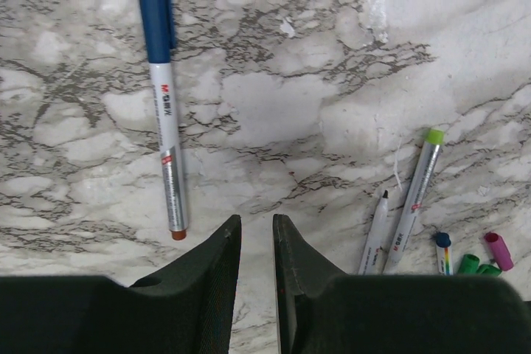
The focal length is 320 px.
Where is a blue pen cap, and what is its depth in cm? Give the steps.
Position in the image: (167, 44)
Edges: (144, 32), (174, 28)
Apparent span = √((174 − 144)² + (32 − 28)²) = 30 px
Real span ≈ 1.4 cm
Depth = focal length × real span ÷ apparent span = 320 × 1.4 ÷ 30 = 14.9 cm
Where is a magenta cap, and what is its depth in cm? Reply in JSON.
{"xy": [496, 243], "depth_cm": 25.8}
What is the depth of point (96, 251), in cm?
19.2
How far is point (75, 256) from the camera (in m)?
0.190
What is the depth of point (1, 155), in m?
0.158
